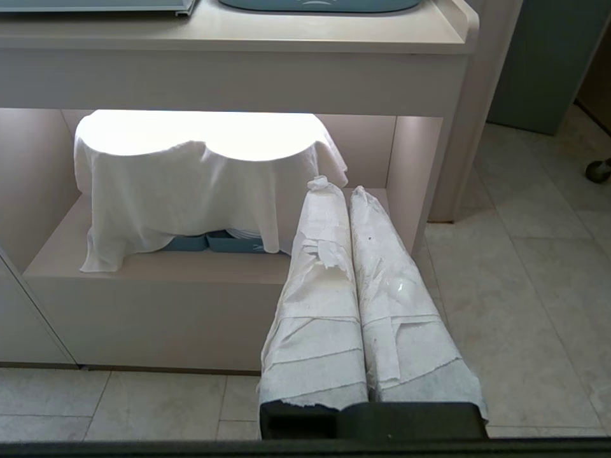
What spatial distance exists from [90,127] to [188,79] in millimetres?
394

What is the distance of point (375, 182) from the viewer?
3.671ft

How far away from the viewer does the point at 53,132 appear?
979 millimetres

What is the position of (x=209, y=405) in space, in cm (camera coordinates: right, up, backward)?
(-25.3, -46.7, -109.2)

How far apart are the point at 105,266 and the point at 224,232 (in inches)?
10.38

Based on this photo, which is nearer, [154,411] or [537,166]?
[154,411]

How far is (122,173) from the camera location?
81.4 centimetres

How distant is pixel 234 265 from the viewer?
913 mm

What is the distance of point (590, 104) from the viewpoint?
7.407 ft

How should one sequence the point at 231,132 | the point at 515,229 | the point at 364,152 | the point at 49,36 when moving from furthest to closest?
the point at 515,229 > the point at 364,152 > the point at 231,132 > the point at 49,36

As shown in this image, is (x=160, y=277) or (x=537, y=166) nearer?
(x=160, y=277)

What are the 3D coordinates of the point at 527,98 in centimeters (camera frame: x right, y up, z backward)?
(111.8, 65.6, -206.1)

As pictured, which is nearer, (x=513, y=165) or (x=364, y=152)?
(x=364, y=152)

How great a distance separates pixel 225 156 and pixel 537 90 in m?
1.874

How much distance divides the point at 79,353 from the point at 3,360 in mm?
231

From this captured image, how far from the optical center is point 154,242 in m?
0.909

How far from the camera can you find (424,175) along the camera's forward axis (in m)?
0.712

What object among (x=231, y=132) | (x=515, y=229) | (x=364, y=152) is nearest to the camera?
(x=231, y=132)

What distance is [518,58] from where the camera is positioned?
1936 mm

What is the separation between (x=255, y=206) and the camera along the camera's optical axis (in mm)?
818

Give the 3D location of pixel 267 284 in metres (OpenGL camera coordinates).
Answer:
(-0.080, -0.118, -0.883)

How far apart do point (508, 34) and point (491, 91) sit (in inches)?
6.51

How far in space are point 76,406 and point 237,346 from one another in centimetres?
46.4
